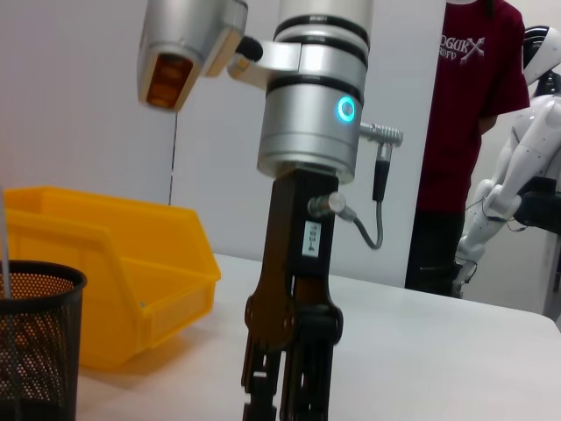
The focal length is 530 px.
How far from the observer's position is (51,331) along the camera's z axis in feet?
0.975

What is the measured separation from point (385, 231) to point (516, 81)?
0.669m

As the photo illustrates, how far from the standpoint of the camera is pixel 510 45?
4.010 ft

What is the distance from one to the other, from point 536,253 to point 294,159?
2.388m

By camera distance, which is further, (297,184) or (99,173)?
(99,173)

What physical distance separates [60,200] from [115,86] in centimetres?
25.3

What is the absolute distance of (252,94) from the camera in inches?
33.54

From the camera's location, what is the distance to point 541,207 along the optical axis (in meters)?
1.882

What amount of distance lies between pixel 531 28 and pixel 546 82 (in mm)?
203

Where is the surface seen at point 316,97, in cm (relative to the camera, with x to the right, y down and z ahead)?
(2.4, -6.4, 29.8)

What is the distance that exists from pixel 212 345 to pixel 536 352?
1.166 feet

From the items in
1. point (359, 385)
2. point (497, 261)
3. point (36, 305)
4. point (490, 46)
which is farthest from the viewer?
point (497, 261)

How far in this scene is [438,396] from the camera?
1.497 feet

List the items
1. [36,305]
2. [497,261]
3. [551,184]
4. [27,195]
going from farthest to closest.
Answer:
[497,261]
[551,184]
[27,195]
[36,305]

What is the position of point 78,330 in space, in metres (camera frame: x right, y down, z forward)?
(-0.117, 0.070, 0.322)

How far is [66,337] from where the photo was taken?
30.7cm

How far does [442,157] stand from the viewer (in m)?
1.288

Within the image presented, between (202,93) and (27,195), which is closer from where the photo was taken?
(27,195)

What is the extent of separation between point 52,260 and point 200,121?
49.1cm

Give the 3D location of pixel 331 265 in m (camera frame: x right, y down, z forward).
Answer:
(0.092, 0.084, 0.856)

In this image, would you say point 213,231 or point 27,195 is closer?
point 27,195

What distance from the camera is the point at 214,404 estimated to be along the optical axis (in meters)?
0.403

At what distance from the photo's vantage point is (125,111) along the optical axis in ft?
2.551
